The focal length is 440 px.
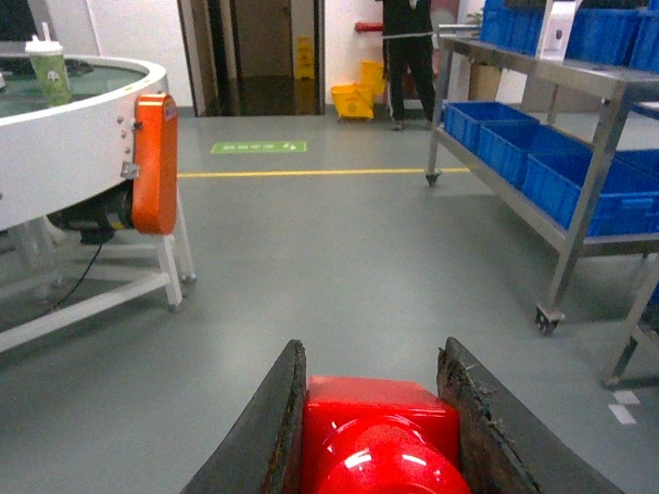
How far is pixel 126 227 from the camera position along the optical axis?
141.4 centimetres

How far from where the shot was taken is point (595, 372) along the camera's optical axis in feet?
4.810

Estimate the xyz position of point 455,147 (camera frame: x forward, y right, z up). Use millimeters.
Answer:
(2419, 692, 550)

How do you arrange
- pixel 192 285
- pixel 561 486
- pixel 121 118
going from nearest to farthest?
pixel 561 486
pixel 121 118
pixel 192 285

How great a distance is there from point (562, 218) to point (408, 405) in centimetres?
168.6

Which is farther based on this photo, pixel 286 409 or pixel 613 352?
pixel 613 352

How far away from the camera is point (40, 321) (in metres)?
1.427

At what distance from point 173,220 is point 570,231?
4.362 ft

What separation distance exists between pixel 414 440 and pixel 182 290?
75.77 inches

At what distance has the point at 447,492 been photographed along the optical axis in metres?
0.066

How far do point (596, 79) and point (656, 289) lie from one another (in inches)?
25.15

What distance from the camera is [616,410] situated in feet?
4.362

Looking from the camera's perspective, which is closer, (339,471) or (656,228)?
(339,471)

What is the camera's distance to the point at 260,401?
0.073 meters

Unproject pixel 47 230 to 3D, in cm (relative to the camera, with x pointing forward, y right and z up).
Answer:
(179.9, -116.2, 6.6)

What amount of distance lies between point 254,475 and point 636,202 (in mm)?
1718

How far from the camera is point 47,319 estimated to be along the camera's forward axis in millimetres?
1437

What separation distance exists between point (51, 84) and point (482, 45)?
1866 mm

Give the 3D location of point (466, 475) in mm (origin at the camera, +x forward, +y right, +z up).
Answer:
(79, 25, -42)

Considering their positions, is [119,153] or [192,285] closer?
[119,153]

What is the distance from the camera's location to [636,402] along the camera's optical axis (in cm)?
135.9

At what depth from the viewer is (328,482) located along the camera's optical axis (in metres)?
0.069

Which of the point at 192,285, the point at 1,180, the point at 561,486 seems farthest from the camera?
the point at 192,285
